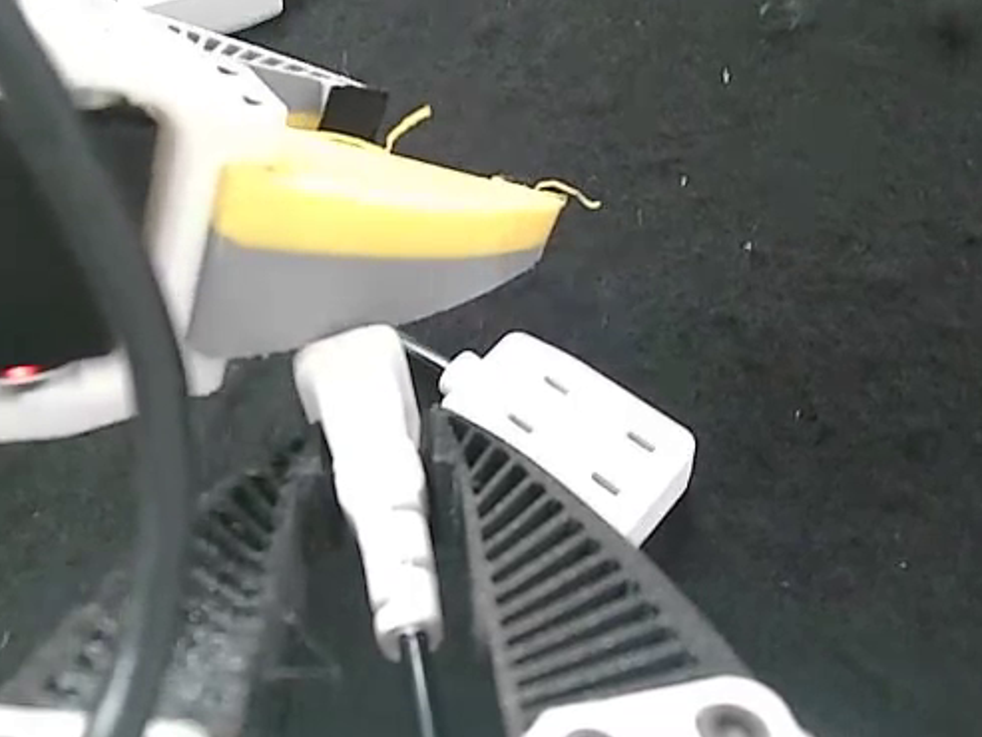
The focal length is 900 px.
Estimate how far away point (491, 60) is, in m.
0.28
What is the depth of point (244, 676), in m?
0.08
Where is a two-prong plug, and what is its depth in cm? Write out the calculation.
Location: (381, 510)
Endpoints: (340, 335), (438, 643)
Span in the image = sqrt((438 - 340)^2 + (643 - 335)^2) = 323 px
Physical span: about 4.1 cm
Distance = focal length * physical span / span in the image = 900 * 4.1 / 323 = 11.4 cm
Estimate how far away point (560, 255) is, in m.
0.23
